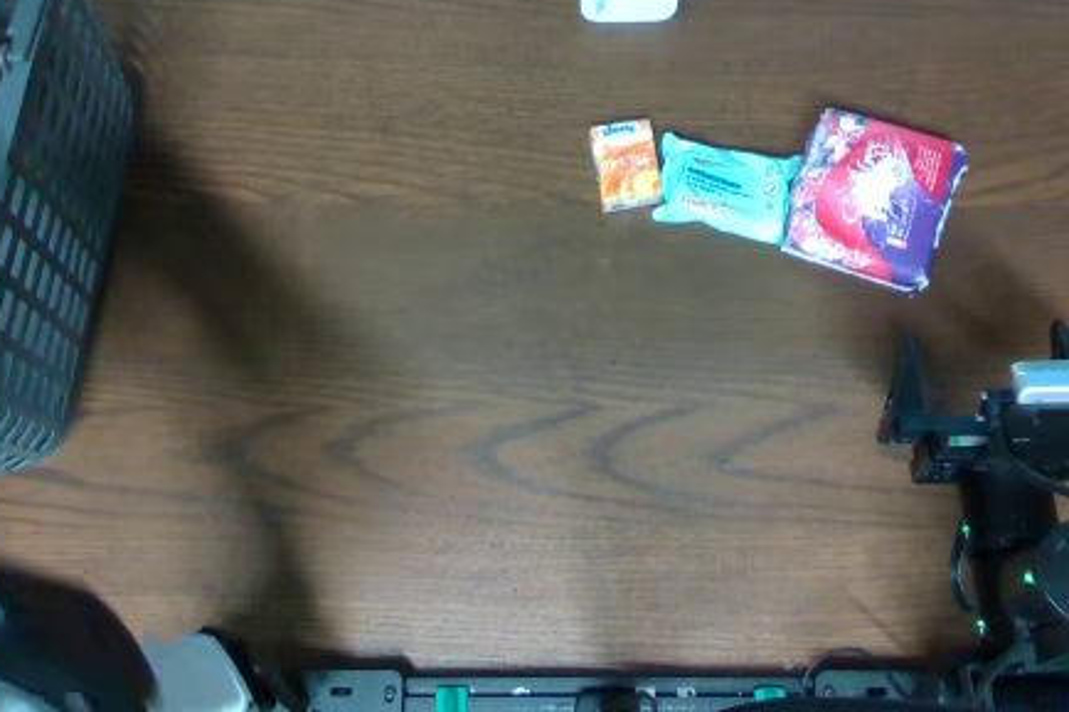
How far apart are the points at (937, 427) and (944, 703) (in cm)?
17.2
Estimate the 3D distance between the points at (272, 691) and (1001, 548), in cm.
46.2
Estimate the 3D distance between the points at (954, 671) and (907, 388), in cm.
18.2
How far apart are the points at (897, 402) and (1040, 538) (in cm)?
13.2
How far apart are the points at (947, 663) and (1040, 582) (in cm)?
16.5
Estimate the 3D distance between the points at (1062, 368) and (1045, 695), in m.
0.220
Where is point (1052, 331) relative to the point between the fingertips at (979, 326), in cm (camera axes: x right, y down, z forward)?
4.7, 0.3, -0.8
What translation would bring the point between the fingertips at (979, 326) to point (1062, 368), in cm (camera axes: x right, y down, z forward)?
5.3, 2.8, -0.9
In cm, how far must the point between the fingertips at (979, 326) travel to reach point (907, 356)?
6.3
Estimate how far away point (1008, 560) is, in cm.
64.3
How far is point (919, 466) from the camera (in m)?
0.729
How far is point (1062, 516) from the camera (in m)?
0.609
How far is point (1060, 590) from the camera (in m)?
0.592
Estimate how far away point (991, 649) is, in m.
0.715
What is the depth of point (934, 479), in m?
0.745
